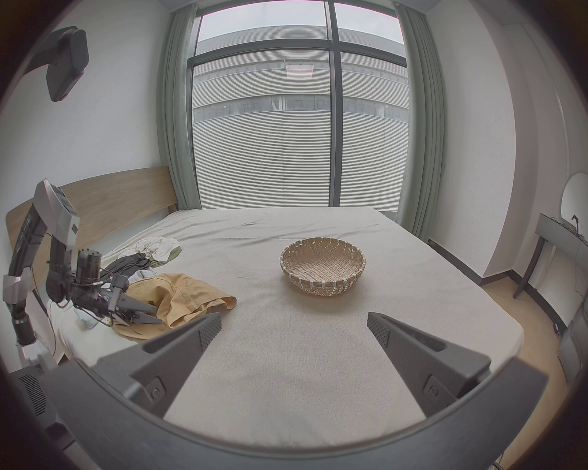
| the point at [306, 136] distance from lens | 1.334 m |
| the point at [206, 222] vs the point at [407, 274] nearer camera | the point at [407, 274] |
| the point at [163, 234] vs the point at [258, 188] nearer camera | the point at [163, 234] |
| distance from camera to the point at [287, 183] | 1.494 m |
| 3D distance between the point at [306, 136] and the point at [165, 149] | 1.386 m |
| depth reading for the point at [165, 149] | 1.167 m |
